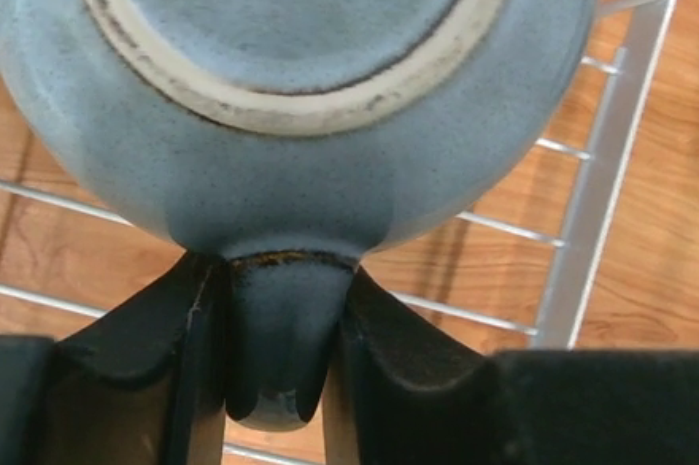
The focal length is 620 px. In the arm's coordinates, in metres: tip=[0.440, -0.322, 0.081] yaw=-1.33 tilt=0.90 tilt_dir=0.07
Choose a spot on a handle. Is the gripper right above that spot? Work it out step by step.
Handle: pixel (289, 294)
Where the gripper would land: (242, 225)
Gap right in the image ~ -0.008 m, after correcting for the viewing angle (in raw pixels, the point is right of the landing spot)
Gap up in the image ~ -0.001 m
Image right, in the arm's axes = (cos(yaw), sin(yaw)) = (cos(-1.33), sin(-1.33)) = (0.238, -0.971)
Image up, in the arm's axes = (-sin(yaw), cos(yaw)) = (0.971, 0.238)
Move = gap right * image right + gap up * image up = -0.008 * (0.238, -0.971) + (-0.001) * (0.971, 0.238) = (-0.003, 0.008) m
New position = tip + move = (0.440, -0.322) + (-0.003, 0.008) = (0.437, -0.314) m
Distance to move = sqrt((-0.003)**2 + 0.008**2) = 0.009 m
Lined up (within 0.02 m)? 0.009 < 0.02, so yes
